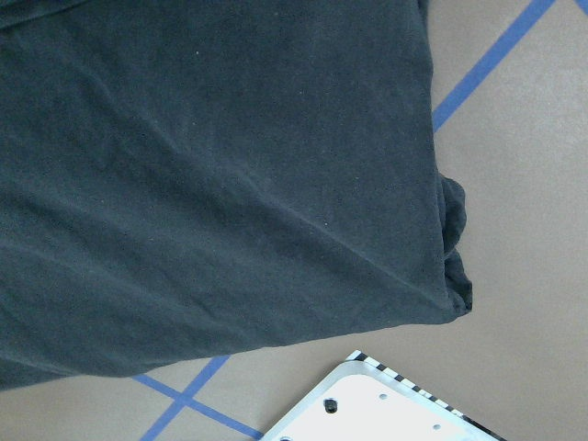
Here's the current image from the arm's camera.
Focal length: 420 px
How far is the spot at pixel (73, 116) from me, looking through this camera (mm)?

249 millimetres

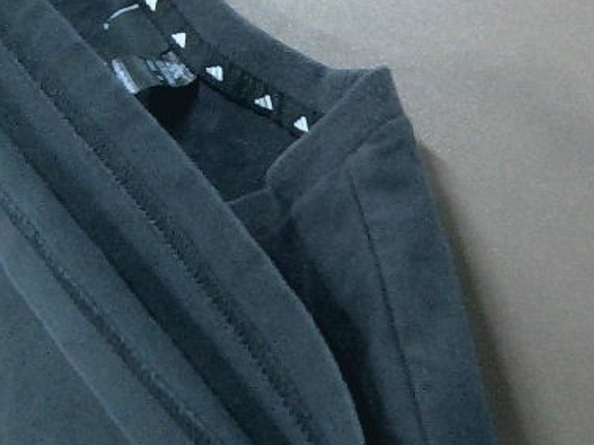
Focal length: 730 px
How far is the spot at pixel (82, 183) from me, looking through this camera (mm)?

220 millimetres

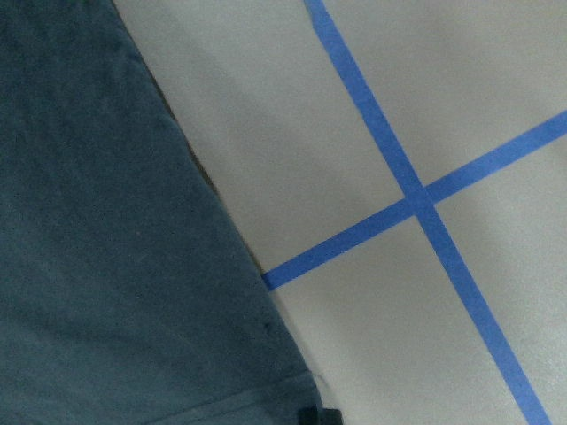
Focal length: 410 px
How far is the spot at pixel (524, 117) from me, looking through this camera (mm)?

196 millimetres

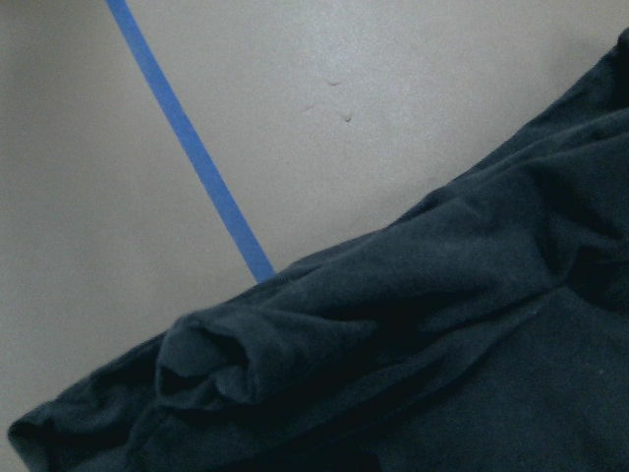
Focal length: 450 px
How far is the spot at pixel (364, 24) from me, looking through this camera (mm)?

239 millimetres

